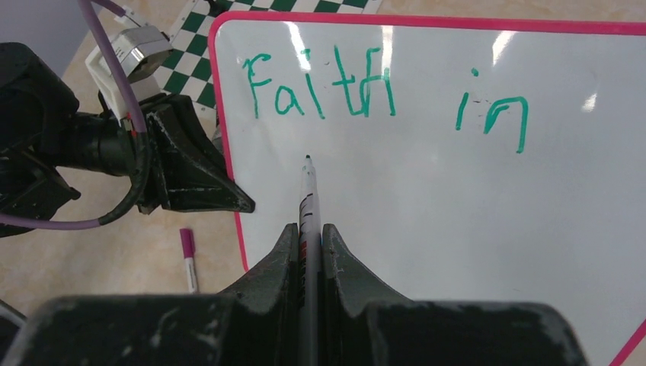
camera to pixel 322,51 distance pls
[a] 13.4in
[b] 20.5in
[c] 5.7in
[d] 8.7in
[d]
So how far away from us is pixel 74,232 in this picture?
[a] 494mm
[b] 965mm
[a]
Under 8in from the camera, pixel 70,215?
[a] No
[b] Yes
[a]
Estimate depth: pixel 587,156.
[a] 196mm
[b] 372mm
[a]
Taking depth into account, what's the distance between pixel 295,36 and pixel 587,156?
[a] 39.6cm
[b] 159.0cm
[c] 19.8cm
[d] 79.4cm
[c]
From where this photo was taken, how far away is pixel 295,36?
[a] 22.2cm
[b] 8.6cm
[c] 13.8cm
[a]
